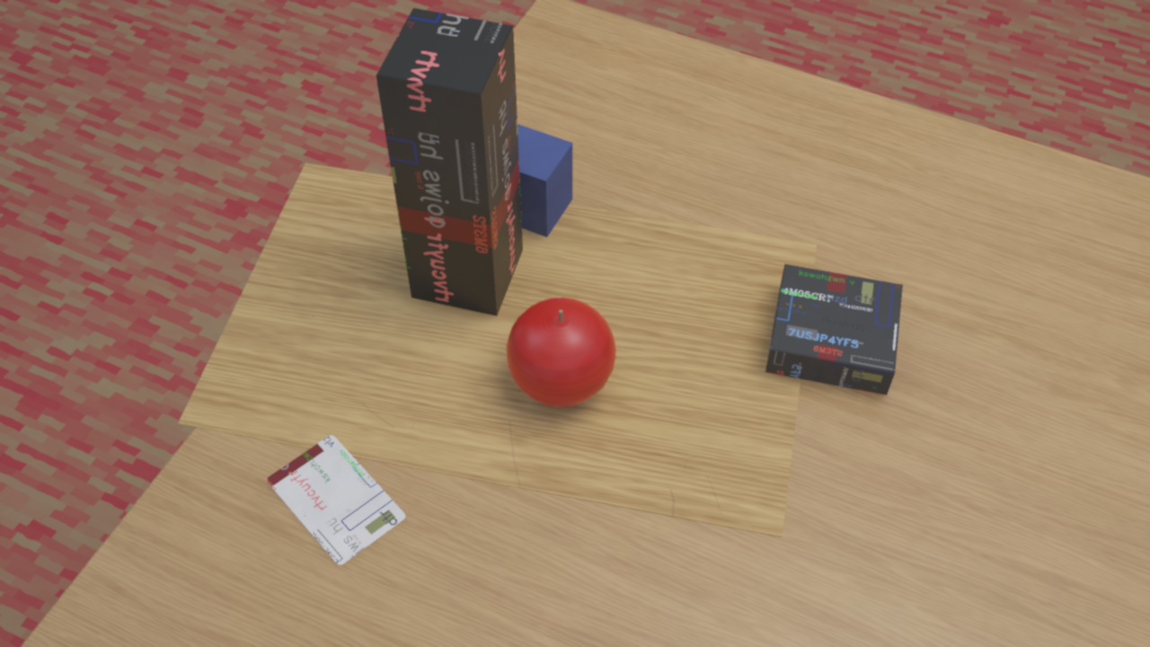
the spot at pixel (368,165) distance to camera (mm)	2262
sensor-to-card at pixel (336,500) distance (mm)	807
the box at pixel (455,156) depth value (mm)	781
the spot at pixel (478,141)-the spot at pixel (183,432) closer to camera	spot at pixel (478,141)
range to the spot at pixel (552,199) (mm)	930
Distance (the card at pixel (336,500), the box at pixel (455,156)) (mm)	239
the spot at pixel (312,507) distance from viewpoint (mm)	804
